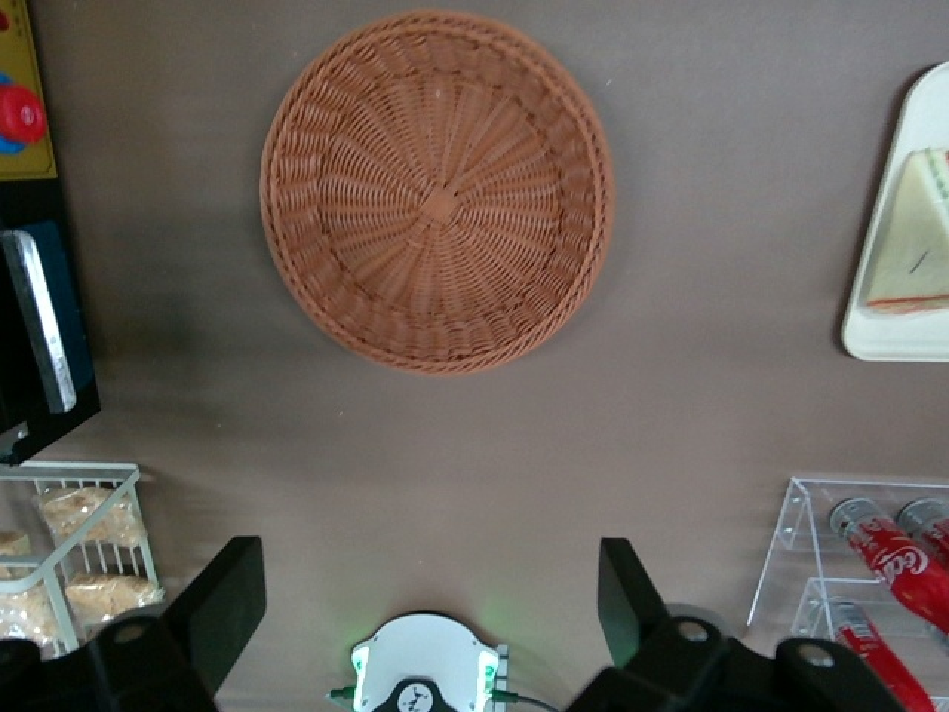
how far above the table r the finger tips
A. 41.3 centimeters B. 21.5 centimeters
A. 41.3 centimeters
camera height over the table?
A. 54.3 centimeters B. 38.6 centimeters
A. 54.3 centimeters
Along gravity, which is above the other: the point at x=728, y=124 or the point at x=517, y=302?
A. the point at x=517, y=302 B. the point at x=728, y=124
A. the point at x=517, y=302
